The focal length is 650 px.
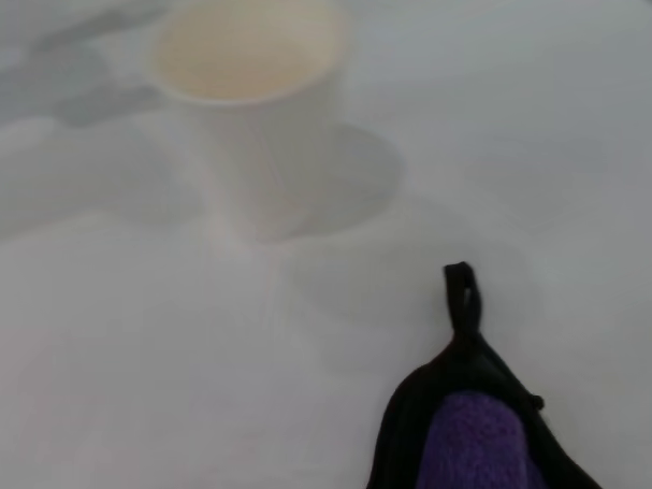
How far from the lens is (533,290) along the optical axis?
25.1 centimetres

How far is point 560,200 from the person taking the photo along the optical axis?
0.280m

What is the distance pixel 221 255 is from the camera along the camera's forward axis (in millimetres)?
266

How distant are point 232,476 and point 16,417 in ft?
0.255

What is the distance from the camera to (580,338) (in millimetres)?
238

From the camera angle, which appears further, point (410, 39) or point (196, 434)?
point (410, 39)

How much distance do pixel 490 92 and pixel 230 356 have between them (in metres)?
0.189

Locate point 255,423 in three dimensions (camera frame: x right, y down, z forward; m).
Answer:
(-0.024, 0.060, 0.219)

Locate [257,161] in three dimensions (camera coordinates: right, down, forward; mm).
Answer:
(-24, -29, 228)

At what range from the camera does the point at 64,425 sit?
0.221m

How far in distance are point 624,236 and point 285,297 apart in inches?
5.54

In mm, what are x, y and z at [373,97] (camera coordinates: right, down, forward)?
(24, -74, 328)

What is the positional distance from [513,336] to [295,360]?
8.0 centimetres

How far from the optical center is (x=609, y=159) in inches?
11.64

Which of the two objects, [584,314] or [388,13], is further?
[388,13]

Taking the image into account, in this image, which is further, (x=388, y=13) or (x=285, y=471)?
(x=388, y=13)

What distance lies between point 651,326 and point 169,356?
0.176m

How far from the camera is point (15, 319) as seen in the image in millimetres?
249

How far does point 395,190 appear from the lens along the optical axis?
28.6 cm

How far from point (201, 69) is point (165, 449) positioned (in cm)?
13.3

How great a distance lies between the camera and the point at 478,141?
1.003ft
